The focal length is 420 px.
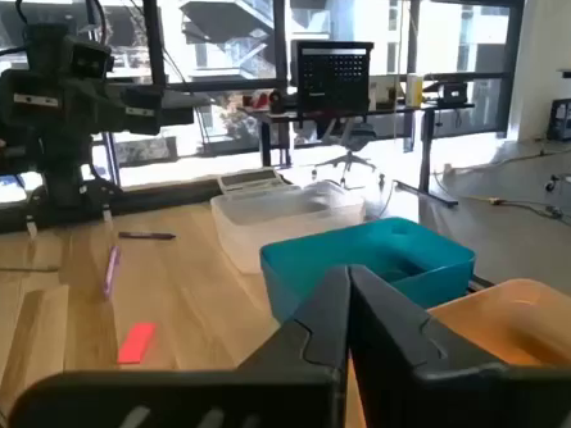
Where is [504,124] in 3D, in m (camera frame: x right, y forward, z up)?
(2.805, 5.119, 1.140)

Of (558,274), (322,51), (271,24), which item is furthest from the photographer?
(271,24)

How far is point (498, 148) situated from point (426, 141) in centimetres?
199.9

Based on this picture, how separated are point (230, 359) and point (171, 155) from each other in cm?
362.6

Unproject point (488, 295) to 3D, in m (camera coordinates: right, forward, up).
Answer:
(0.161, 0.320, -0.065)

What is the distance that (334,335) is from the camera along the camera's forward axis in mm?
68

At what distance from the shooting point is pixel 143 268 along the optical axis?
529 mm

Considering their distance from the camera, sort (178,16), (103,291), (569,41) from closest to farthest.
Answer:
(103,291)
(178,16)
(569,41)

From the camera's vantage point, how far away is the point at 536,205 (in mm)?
3026

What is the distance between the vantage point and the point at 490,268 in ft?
7.204

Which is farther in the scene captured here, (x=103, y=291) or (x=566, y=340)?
(x=103, y=291)

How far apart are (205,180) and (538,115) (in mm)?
5516

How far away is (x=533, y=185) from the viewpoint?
11.448 feet

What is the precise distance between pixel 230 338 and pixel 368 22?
429.7 centimetres

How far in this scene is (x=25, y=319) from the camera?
0.434 meters

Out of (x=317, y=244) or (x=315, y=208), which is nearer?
(x=317, y=244)

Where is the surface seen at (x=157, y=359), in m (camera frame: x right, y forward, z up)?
(-0.110, 0.367, -0.126)

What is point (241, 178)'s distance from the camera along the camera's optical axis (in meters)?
0.783

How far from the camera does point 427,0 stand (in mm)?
4245

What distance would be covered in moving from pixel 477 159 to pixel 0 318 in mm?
4442

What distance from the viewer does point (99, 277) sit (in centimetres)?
51.2

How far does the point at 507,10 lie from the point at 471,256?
5448mm
